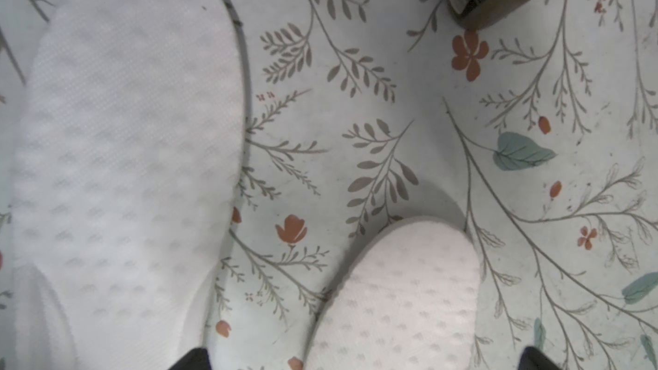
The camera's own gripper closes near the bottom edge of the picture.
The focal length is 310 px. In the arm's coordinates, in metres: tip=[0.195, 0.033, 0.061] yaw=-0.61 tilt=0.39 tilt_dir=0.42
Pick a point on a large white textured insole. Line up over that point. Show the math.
Large white textured insole: pixel (128, 155)
Going straight down, the gripper lands at: (343, 300)
Offset right in the image ≈ -0.078 m
Offset up in the image ≈ 0.059 m
Image right, in the arm's axes = (cos(yaw), sin(yaw)) = (cos(-0.61), sin(-0.61)) = (0.820, -0.573)
Image up, in the arm's axes = (-sin(yaw), cos(yaw)) = (0.573, 0.820)
Move = offset right · image right + offset up · image up = -0.078 · (0.820, -0.573) + 0.059 · (0.573, 0.820) = (-0.030, 0.093) m
New position = tip + move = (0.195, 0.033) + (-0.030, 0.093) = (0.165, 0.126) m
Length of the move = √((-0.030)² + 0.093²) = 0.098 m
Already lined up (within 0.02 m)? 0.098 ≥ 0.02, so no
